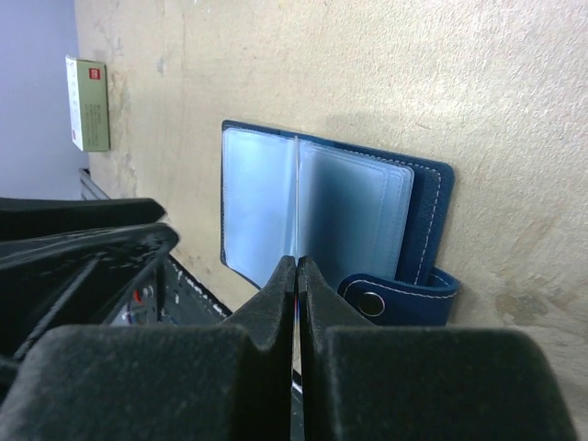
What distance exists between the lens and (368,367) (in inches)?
1.26

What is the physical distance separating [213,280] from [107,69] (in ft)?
1.070

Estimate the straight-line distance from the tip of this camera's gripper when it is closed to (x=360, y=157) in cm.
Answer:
5.2

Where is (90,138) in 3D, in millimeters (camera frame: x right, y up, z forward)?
(-273, 113, 465)

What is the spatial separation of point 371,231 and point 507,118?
65mm

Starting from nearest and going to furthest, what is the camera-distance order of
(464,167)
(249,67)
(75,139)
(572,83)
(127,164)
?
(572,83)
(464,167)
(249,67)
(127,164)
(75,139)

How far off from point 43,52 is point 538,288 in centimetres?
70.6

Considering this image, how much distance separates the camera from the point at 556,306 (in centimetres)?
11.3

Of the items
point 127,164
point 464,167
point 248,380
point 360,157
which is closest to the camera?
point 248,380

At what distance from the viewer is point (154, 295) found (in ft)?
1.302

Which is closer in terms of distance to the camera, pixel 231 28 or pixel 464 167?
pixel 464 167

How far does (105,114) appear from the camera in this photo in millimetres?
466

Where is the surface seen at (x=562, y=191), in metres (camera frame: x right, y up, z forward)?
(0.079, 0.010, 0.107)

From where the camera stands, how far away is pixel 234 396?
3.3 cm

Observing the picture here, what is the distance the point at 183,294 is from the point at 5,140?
1.485 feet

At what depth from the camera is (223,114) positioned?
0.249 meters

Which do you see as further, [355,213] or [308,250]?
[308,250]

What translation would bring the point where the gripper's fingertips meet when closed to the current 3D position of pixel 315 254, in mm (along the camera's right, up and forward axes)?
(9, 1, 38)

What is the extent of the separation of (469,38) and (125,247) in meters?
0.156

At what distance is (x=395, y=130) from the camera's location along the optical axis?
0.148 metres

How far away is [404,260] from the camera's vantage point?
14.5cm

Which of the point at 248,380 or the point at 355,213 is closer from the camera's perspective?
the point at 248,380

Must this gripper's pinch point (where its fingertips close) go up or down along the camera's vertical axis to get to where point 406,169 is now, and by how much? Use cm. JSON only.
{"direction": "up", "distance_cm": 3.7}

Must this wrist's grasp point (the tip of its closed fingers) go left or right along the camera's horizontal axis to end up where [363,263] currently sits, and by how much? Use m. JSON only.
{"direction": "right", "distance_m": 0.029}

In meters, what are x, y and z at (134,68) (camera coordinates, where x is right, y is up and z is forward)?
(-0.172, 0.163, 0.372)

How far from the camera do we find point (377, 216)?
151 mm

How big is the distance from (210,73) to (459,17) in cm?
18.1
